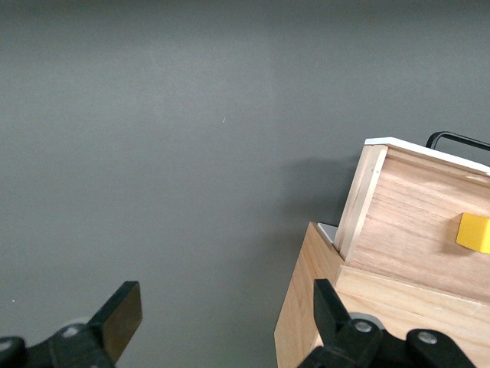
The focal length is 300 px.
Horizontal alignment with the small yellow block requires moving which way, left or right?
(A) left (B) right
B
Report the distance the small yellow block lies ahead of the fingertips along the gripper's heading.
(A) 27.1 centimeters (B) 38.9 centimeters
A
